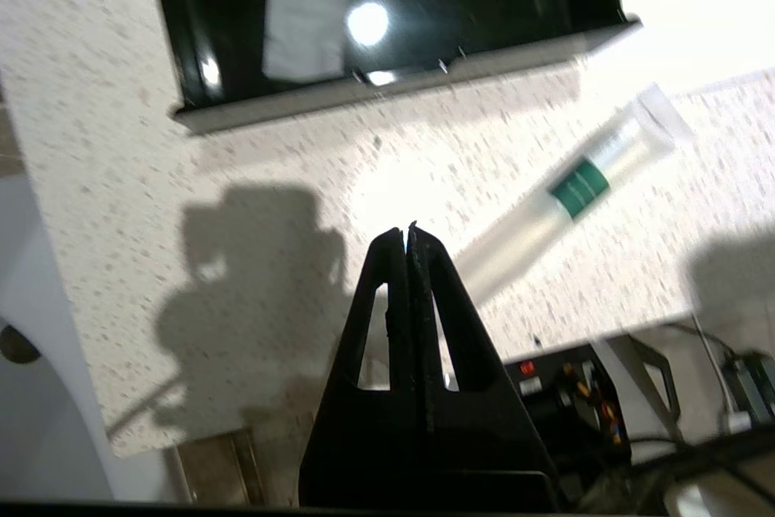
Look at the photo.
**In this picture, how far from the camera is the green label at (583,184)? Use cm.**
26.3

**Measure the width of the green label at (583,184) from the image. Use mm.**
26

